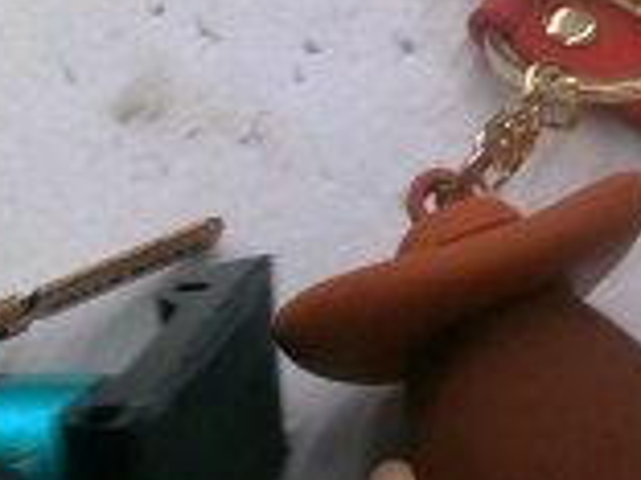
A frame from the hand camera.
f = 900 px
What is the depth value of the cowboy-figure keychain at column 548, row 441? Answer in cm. Roughly 7.5 cm.
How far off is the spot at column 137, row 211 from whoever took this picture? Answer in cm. 12.7 cm, roughly.
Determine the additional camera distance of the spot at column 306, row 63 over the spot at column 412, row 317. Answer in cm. 5.4 cm.
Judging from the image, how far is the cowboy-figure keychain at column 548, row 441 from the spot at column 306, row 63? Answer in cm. My estimate is 7.8 cm.
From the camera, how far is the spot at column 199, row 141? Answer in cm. 13.2 cm from the camera.
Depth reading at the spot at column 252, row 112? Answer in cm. The depth is 13.3 cm.
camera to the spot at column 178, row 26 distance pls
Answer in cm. It's roughly 14.4 cm from the lens.
